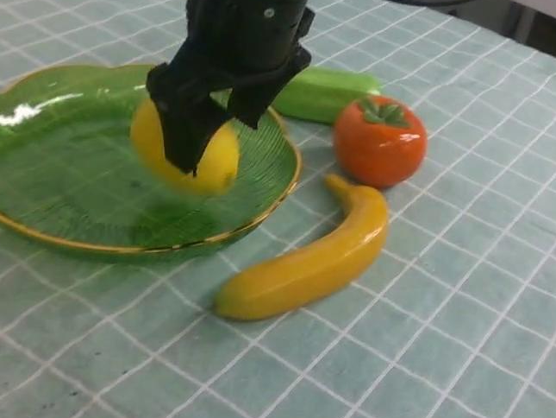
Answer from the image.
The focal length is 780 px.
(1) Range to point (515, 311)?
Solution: I'd say 23.2 in.
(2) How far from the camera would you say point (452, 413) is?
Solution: About 19.8 in.
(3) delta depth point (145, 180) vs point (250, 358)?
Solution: 5.3 in, approximately.
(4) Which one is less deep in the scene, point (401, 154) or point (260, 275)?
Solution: Point (260, 275), I think.
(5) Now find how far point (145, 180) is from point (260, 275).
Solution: They're about 6.8 in apart.
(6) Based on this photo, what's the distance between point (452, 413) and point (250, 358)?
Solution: It's about 5.4 in.
